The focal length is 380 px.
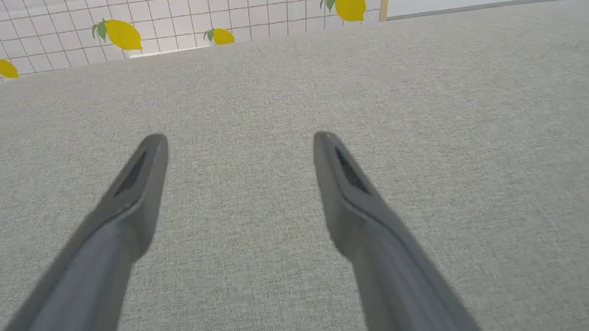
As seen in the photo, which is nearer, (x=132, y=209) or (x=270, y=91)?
(x=132, y=209)

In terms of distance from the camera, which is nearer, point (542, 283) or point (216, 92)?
point (542, 283)

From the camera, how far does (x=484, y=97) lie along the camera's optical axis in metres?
0.326

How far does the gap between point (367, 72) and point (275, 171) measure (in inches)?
6.11

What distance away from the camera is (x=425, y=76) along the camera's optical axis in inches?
13.86

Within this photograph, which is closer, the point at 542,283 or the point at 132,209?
the point at 132,209

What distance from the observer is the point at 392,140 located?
0.288 metres

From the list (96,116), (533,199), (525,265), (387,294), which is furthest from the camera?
(96,116)

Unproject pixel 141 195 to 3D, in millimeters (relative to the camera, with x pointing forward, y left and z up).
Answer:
(78, 33, -7)

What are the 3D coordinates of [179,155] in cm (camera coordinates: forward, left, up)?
(27.8, 8.8, 0.7)

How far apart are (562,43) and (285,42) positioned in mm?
275

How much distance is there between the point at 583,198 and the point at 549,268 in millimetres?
60

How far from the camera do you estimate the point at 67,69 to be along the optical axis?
41.3cm

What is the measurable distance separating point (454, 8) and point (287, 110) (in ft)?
3.518

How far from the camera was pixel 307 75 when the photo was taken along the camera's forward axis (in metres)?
0.360

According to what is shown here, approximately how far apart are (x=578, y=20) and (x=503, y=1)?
2.896 feet

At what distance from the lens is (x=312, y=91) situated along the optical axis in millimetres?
337

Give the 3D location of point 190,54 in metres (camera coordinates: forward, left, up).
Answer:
(0.421, 0.124, 0.133)

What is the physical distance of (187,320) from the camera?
0.197m

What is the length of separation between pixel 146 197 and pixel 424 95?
0.293 metres

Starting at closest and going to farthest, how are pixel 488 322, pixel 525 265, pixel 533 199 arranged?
pixel 488 322 < pixel 525 265 < pixel 533 199

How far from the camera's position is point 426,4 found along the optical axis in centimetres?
114.4

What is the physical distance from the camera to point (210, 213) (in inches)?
9.50
